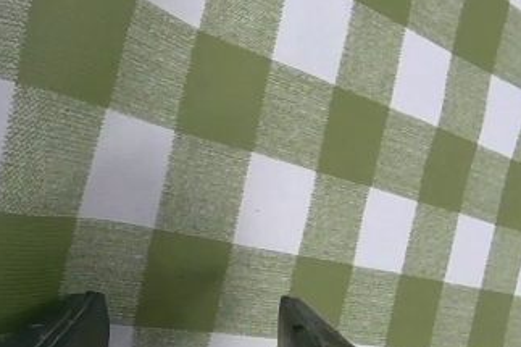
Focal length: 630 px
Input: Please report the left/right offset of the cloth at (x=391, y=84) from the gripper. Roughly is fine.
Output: Close to 6 centimetres right.
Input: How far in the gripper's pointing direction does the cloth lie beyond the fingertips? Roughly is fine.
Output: Close to 7 centimetres.
